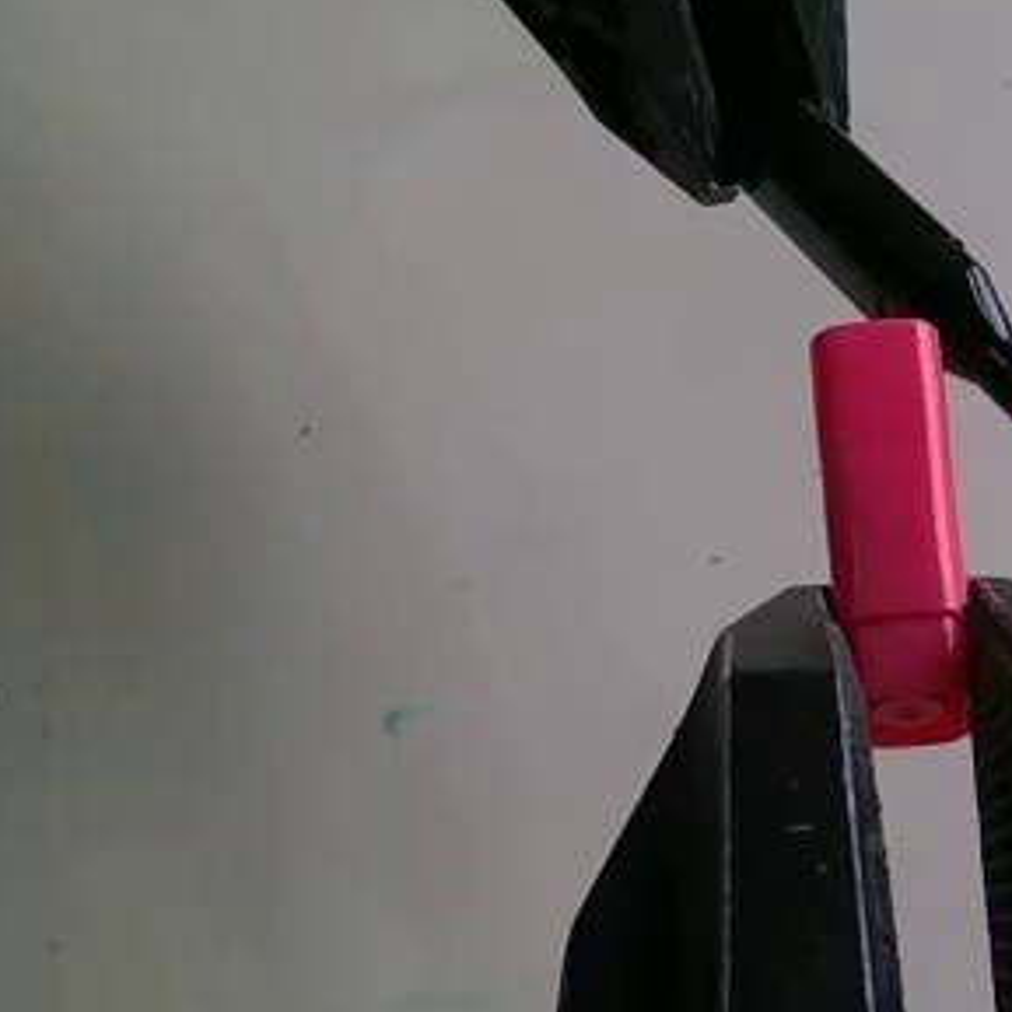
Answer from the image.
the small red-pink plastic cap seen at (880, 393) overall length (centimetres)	3.3
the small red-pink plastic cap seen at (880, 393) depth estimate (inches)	4.1
